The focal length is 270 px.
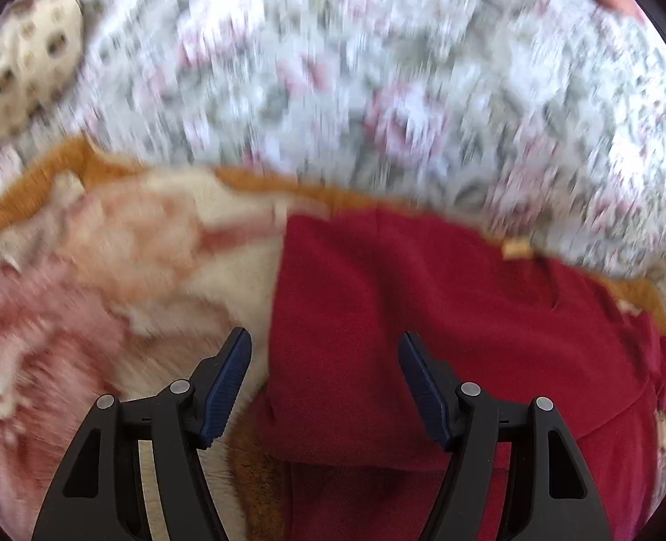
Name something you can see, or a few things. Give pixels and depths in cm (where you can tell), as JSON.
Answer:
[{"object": "floral cover", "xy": [372, 90], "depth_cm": 22.3}, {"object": "dark red garment", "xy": [416, 312]}, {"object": "blanket", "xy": [118, 254], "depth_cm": 16.1}]

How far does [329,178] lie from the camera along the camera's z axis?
270 millimetres

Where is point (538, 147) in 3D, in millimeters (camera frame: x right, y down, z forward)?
(232, -137, 221)

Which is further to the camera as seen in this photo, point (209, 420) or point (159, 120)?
point (159, 120)

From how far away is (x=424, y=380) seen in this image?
0.274 ft

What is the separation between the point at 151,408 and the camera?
2.54 inches

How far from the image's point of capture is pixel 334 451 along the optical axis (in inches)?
3.69

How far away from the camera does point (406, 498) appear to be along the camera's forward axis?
82mm

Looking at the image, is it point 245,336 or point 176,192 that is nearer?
point 245,336

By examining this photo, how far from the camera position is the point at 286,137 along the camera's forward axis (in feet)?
0.824

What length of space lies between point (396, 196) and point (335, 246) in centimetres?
13.7

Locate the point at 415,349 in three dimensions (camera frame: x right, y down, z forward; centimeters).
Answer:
(3.1, 3.0, 9.7)

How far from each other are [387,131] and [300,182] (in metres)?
0.101

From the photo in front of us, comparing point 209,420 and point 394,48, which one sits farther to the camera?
point 394,48

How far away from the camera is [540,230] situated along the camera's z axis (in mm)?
264

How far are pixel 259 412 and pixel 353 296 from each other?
0.077 metres

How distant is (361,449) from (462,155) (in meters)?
0.267

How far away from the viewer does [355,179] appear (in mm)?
267
